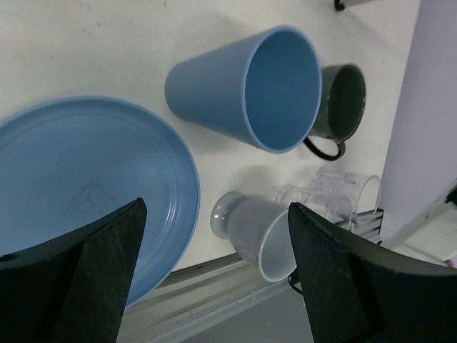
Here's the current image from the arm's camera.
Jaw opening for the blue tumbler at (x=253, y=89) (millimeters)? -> 81 millimeters
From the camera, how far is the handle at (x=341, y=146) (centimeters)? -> 36.5 centimeters
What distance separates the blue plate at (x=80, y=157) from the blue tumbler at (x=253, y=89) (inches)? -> 6.5 inches
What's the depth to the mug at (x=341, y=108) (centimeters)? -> 37.2 centimeters
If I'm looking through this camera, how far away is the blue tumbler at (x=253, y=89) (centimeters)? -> 26.5 centimeters
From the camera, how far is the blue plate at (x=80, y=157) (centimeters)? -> 23.4 centimeters
